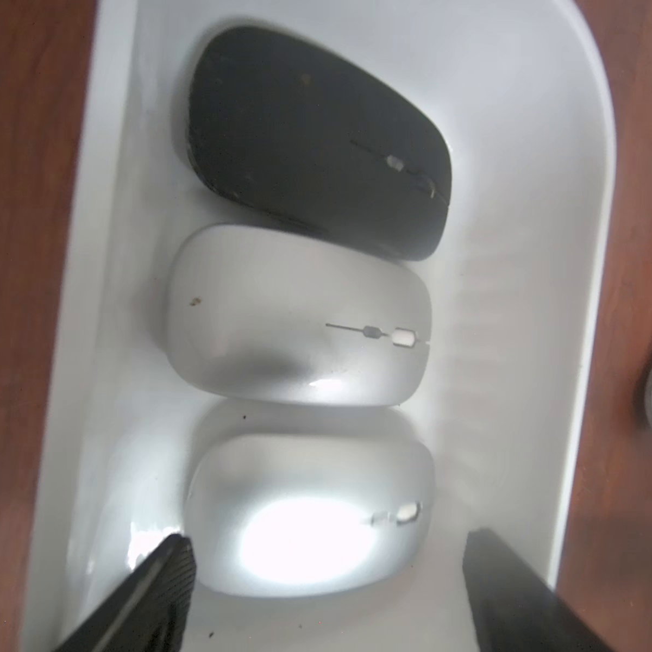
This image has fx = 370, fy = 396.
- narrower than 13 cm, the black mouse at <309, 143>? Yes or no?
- yes
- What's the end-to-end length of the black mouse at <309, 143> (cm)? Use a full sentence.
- At full length, the black mouse at <309, 143> measures close to 10.3 cm.
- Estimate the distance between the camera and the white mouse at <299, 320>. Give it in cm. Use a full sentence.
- The white mouse at <299, 320> lies at roughly 12.3 cm from the camera.
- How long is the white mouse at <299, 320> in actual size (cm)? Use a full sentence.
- Taking its longest dimension, the white mouse at <299, 320> measures about 10.2 cm.
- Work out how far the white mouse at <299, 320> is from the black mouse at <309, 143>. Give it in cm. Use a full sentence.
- As the crow flies, the white mouse at <299, 320> to the black mouse at <309, 143> is 5.5 cm.
